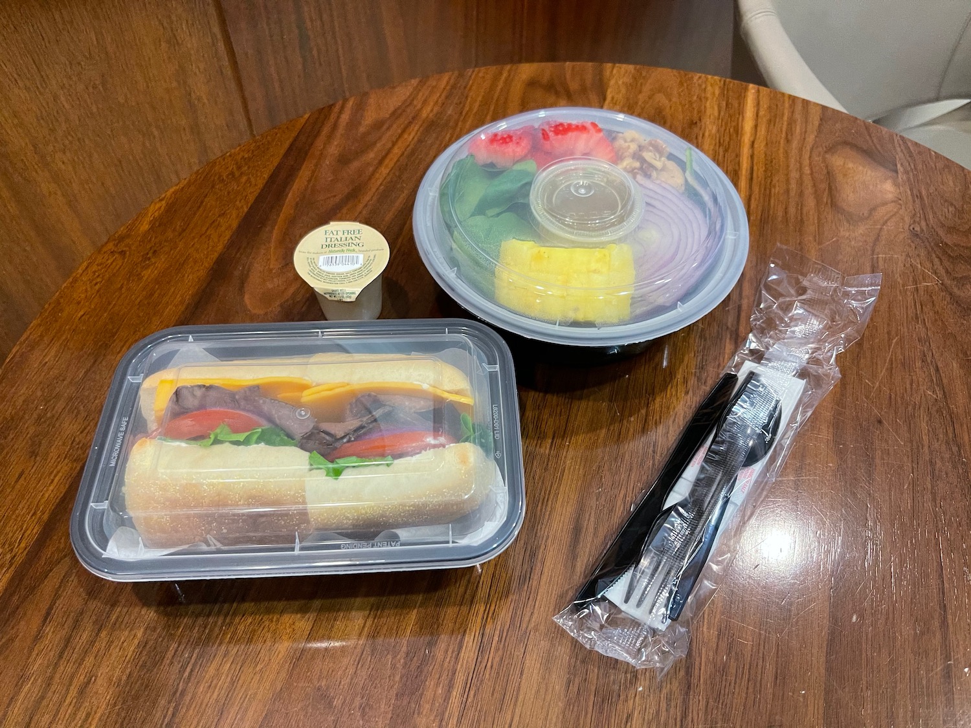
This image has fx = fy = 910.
Check the length of the baguette sandwich @ [304, 450]. (in cm) Tell me briefly.
17.4 centimeters.
How long is the clear plastic lid @ [304, 452] in reality (cm)? Tell me briefly.
Estimated 21.3 centimeters.
Which of the bread roll @ [289, 491] and the clear dome salad lid @ [580, 227] is at the greater distance from the camera? Answer in a sentence.
I'd go with the clear dome salad lid.
Give an estimate of the distance between the plastic-wrapped cutlery set @ [722, 466] and the bread roll @ [289, 491]. (in cm) Tell me briefly.
Around 22.2 centimeters, point to point.
If you measured the clear dome salad lid @ [580, 227] with a tape, what would you get along its longest side (cm)? Tell me briefly.
Roughly 19.3 centimeters at its longest.
I'd like the real length of the bread roll @ [289, 491], please. (in cm) Tell me briefly.
close to 17.3 centimeters
